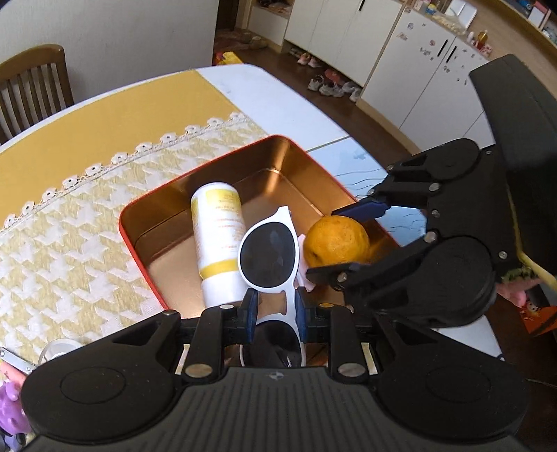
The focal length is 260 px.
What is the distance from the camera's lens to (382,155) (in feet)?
5.152

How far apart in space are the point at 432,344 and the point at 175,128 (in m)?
0.348

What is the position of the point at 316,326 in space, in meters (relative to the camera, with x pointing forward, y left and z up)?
(0.095, -0.016, -0.036)

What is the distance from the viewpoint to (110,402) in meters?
0.041

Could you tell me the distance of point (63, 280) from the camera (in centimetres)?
18.6

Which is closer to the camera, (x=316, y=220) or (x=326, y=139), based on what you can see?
(x=316, y=220)

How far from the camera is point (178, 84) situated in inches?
14.14

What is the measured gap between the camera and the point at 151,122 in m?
0.304

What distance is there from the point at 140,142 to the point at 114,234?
0.131 metres

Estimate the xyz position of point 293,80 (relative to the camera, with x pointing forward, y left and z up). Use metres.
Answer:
(1.853, -0.146, 1.223)

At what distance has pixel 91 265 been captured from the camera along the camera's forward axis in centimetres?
20.2

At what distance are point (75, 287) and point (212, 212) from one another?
0.508ft

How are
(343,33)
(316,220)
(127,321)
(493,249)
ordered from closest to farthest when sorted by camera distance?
1. (493,249)
2. (127,321)
3. (316,220)
4. (343,33)

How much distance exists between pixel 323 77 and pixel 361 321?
229.8 cm

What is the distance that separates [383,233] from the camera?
21.9 cm

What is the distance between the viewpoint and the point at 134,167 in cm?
26.4

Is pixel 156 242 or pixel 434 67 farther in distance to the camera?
pixel 434 67

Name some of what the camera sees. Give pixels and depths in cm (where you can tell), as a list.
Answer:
- red tin (139, 243): 21.4 cm
- white sunglasses (270, 257)
